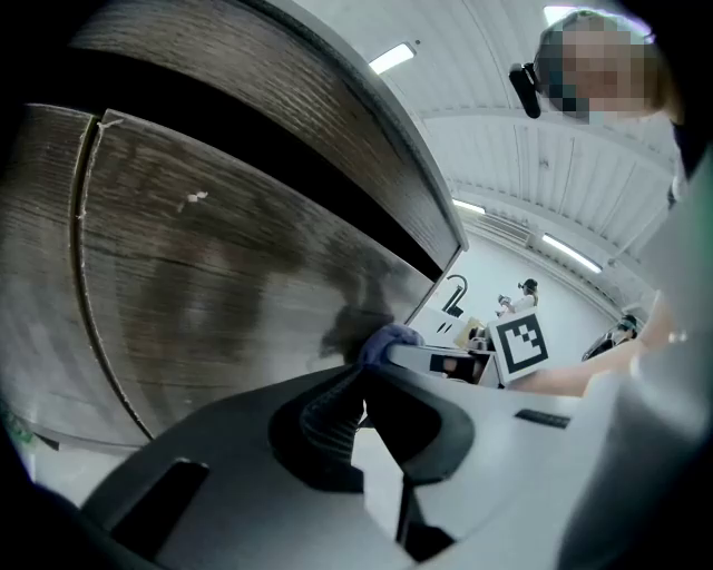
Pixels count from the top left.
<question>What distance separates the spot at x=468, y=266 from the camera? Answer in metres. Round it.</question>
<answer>3.79</answer>
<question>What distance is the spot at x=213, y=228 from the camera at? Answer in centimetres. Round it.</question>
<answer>7</answer>
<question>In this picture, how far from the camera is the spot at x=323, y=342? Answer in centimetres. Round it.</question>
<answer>18</answer>
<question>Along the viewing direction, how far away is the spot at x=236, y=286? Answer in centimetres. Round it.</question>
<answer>10</answer>
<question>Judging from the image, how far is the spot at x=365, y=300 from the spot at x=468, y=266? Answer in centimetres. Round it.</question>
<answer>454</answer>
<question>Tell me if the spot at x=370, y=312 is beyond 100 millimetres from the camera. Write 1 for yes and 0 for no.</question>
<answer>1</answer>
